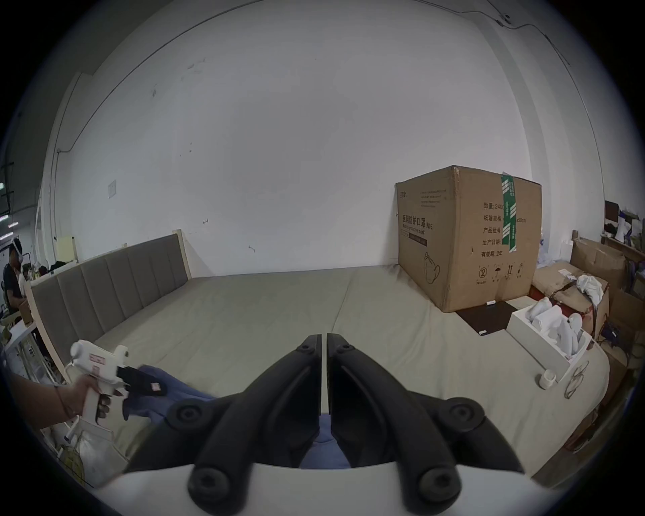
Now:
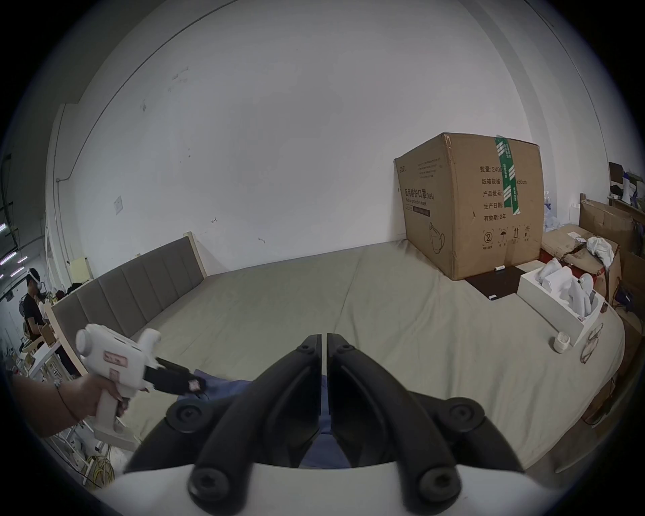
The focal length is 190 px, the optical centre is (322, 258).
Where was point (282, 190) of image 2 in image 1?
[279, 200]
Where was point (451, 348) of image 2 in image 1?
[440, 382]
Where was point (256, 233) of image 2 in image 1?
[247, 240]
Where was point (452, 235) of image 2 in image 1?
[447, 268]
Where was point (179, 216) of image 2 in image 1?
[171, 211]
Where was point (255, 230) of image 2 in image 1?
[247, 238]
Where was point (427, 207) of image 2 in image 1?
[425, 236]
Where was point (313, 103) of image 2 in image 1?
[323, 116]
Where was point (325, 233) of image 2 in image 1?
[318, 250]
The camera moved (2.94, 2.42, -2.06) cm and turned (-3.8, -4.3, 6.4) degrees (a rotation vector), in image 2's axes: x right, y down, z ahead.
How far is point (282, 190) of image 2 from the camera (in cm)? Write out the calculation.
In image 1: (279, 200)
Lens distortion: small
Corrected for the turn = (279, 200) rotated by (3.8, 4.3, -6.4) degrees = (286, 191)
Parallax in x = 286 - 282 = 4 px, too small to triangulate
Depth ≈ 111.0 cm
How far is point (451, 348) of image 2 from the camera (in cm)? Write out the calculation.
In image 1: (440, 382)
Lens distortion: too large to triangulate
Depth ≈ 32.6 cm
